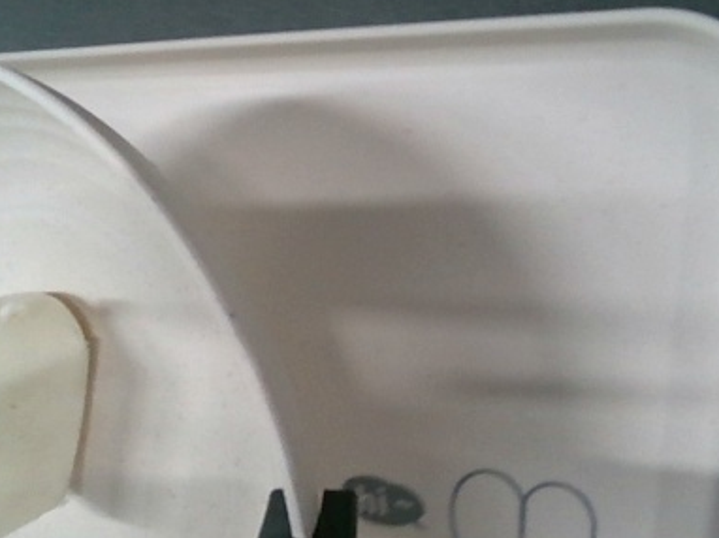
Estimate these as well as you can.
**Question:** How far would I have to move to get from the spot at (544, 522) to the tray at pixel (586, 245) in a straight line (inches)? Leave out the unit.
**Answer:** 3.1

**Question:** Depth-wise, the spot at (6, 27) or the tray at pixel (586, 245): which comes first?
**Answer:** tray at pixel (586, 245)

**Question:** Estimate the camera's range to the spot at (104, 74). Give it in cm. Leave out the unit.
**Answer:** 24.5

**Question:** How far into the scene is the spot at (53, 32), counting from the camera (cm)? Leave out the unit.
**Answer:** 25.4

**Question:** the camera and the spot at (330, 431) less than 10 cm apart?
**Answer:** no

